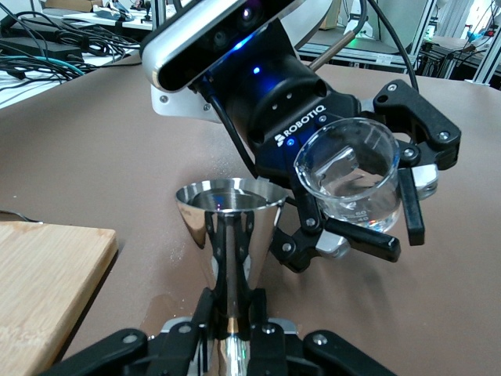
(1) Keeping the cup where it is, which way must the jigger be moved to reach it, right or left?
A) right B) left
Solution: A)
(2) Destination is the jigger. Moving the cup there: closer to the camera or farther from the camera?
A) closer B) farther
Solution: A)
(3) Is the cup too wide for a parallel gripper with a 2.7 cm stroke?
A) Yes B) No
Solution: A)
